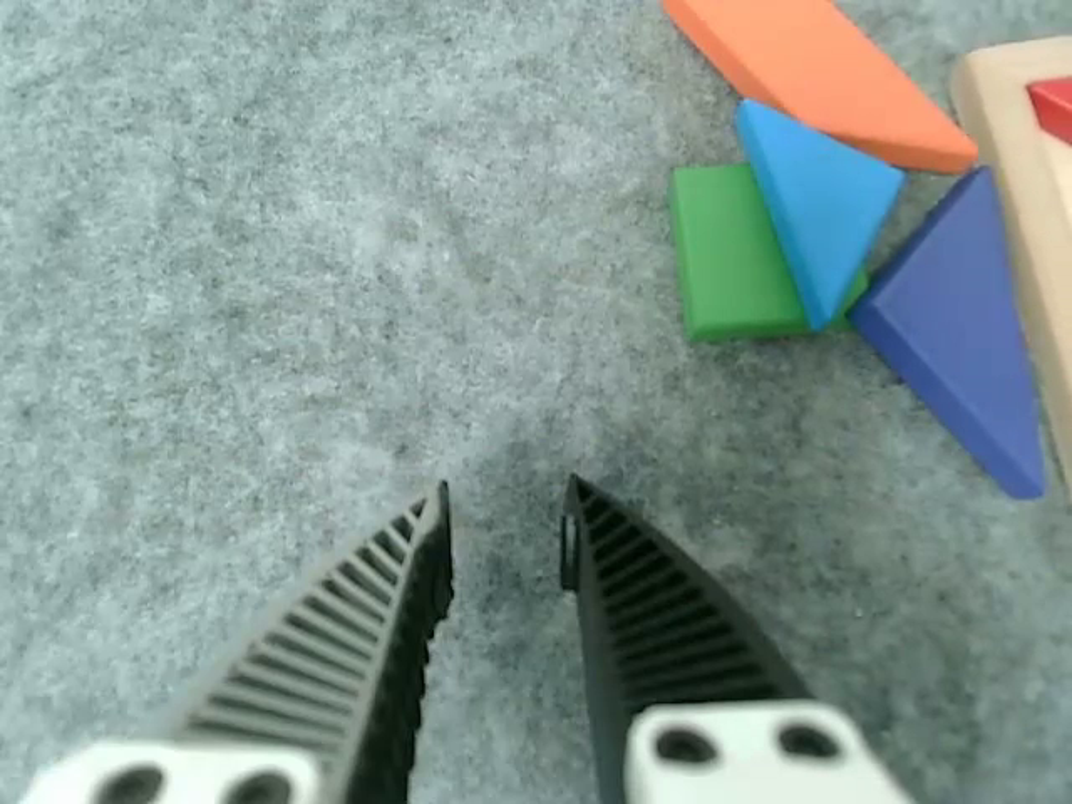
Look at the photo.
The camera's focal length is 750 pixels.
[request] Looking at the green square, how wide is it? [cm] Digits only.
[reply] 1.9
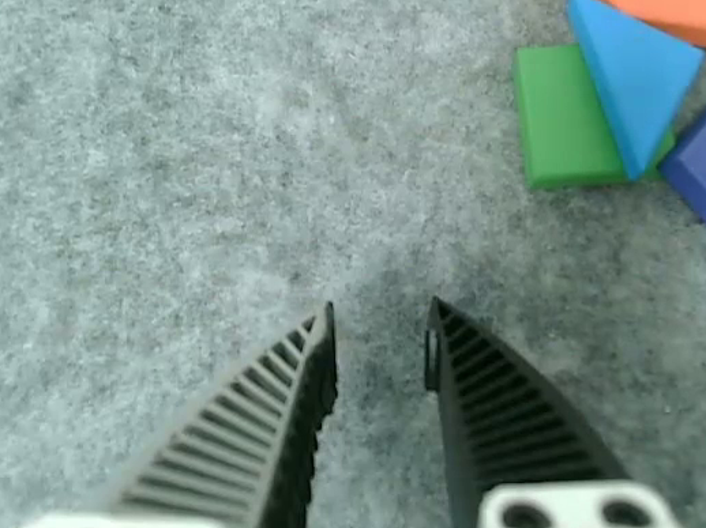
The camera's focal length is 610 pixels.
[request] Looking at the green wooden square, how wide is it? [cm] Digits only.
[reply] 1.8
